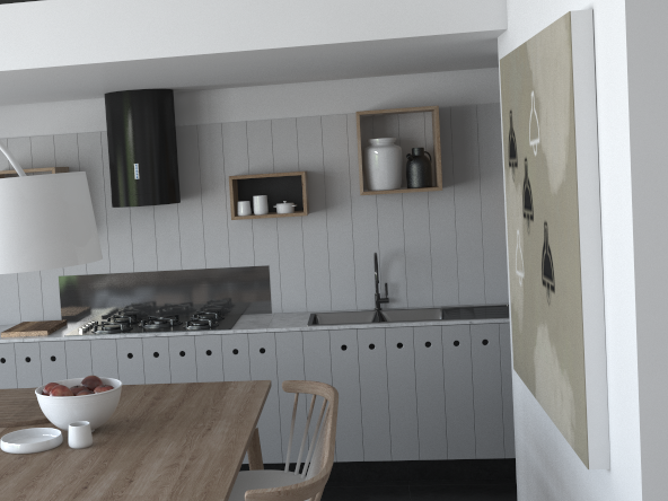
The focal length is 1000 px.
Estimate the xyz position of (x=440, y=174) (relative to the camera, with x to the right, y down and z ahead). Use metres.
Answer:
(0.60, -0.44, 5.79)

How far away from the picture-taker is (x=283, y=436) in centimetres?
566

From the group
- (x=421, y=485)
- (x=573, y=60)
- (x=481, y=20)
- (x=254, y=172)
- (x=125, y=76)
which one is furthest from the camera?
(x=254, y=172)

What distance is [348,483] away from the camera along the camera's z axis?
5.66 meters

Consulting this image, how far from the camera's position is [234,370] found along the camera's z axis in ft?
18.5

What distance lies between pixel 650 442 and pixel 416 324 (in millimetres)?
3128

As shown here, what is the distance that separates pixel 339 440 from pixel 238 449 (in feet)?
8.10

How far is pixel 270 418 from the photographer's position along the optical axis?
5.66 m

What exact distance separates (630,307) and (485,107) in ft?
12.1

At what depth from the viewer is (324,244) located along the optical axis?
6129 millimetres

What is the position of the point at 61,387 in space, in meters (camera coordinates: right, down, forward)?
(-0.96, 0.49, 3.45)

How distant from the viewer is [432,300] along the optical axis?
6.14m

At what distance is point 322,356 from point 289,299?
0.66 meters

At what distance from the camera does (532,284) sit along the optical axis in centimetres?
352

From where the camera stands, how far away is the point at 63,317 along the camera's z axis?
244 inches

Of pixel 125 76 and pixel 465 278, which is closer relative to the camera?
pixel 125 76

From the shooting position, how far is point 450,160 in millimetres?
6067

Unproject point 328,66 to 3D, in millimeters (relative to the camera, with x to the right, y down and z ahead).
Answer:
(-32, -944, 5121)

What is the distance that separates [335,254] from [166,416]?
2577mm

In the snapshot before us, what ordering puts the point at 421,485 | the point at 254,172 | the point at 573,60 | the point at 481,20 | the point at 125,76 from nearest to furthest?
the point at 573,60, the point at 481,20, the point at 125,76, the point at 421,485, the point at 254,172

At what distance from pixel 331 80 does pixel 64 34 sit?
2199mm

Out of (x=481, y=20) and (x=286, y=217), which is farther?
(x=286, y=217)
